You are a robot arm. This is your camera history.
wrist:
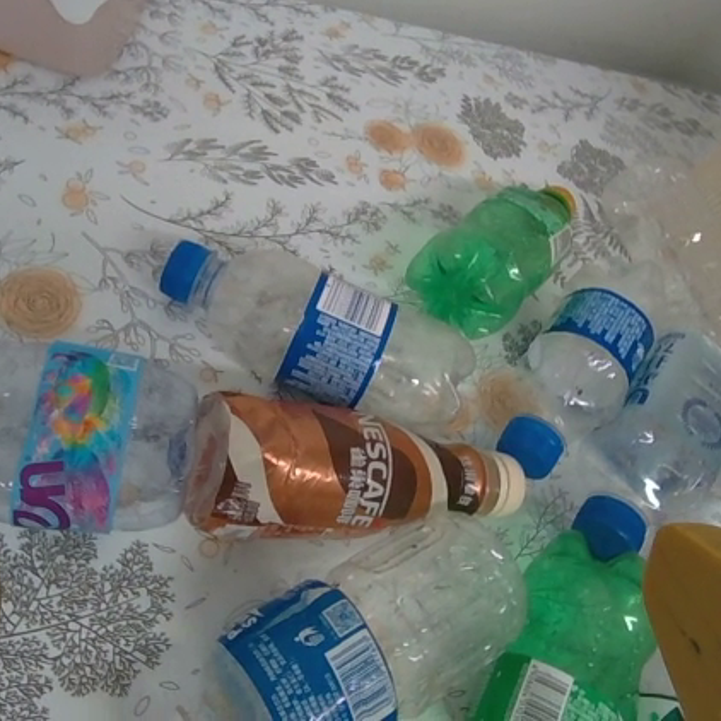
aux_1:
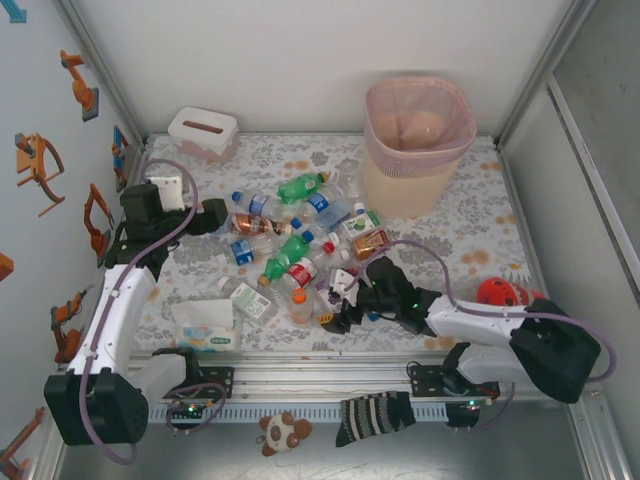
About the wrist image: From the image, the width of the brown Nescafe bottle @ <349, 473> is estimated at 4.8 cm.
